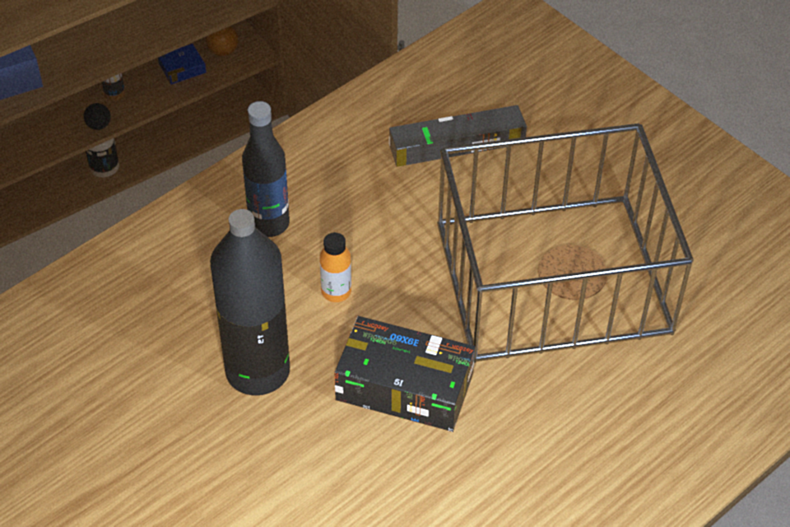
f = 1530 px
is the point at 229,298 nearer to camera compared to the point at 542,208
(yes/no)
yes
is the box seen at 404,373 nearer to camera compared to the point at 221,171
(yes/no)
yes
is the point at 249,339 nearer to camera compared to the point at 425,137
(yes/no)
yes
The bottle seen at 335,268 is how far from the camera in metres?
2.07
The point at 448,212 is how far from the camera in metres?
2.12
Estimate the real-world distance between the bottle seen at 335,268 and the box seen at 404,373. [metres]
0.19
